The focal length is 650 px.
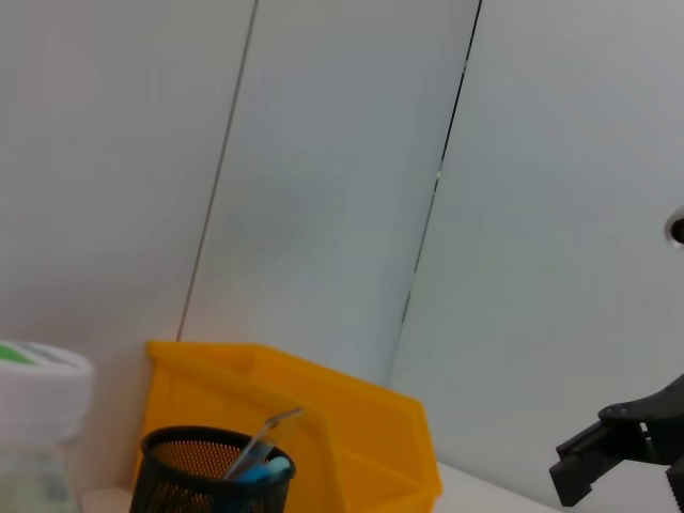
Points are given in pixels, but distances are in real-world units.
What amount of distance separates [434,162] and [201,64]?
0.434 meters

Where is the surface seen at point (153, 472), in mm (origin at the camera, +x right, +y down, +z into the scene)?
(-90, 106, 324)

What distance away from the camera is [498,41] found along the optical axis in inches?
34.29

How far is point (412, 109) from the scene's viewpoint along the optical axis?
0.798 meters

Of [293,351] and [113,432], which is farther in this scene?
[293,351]

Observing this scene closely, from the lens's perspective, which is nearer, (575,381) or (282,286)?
(282,286)

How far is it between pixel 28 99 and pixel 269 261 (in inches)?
10.84

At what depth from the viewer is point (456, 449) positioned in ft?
2.753

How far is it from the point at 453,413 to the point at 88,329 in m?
0.519

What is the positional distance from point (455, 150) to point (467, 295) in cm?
19.8

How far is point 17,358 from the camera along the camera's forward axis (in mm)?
160

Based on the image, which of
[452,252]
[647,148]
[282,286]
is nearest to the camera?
[282,286]

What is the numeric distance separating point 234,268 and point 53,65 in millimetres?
236

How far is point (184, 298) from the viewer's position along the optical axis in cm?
54.9

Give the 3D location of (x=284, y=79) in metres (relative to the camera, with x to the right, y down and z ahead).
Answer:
(-0.046, -0.164, 0.597)

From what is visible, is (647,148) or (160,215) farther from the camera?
(647,148)

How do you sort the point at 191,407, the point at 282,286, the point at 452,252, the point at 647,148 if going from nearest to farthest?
1. the point at 191,407
2. the point at 282,286
3. the point at 647,148
4. the point at 452,252

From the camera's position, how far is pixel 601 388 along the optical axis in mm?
760

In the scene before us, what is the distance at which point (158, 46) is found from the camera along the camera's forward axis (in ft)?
1.572

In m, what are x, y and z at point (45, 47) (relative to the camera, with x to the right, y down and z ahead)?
(-0.181, -0.133, 0.411)

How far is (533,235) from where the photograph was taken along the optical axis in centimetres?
81.8

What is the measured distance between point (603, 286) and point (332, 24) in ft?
1.417

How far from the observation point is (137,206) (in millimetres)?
491
